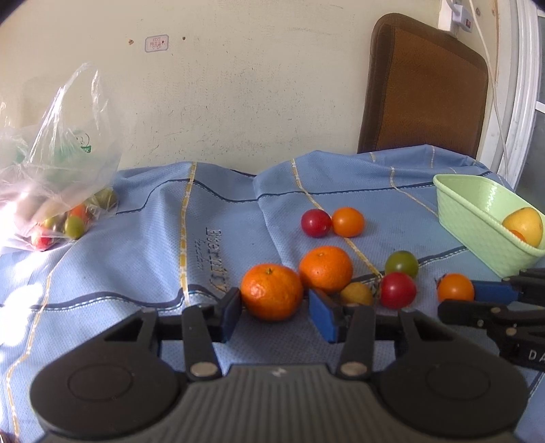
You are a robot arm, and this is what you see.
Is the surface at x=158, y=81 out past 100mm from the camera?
Yep

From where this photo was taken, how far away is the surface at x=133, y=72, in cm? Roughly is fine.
~25cm

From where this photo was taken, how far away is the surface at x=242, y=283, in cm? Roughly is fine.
~15cm

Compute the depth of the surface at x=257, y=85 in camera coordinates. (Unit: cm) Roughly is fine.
~32cm

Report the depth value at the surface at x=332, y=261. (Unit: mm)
~164mm

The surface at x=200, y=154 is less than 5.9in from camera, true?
Nope

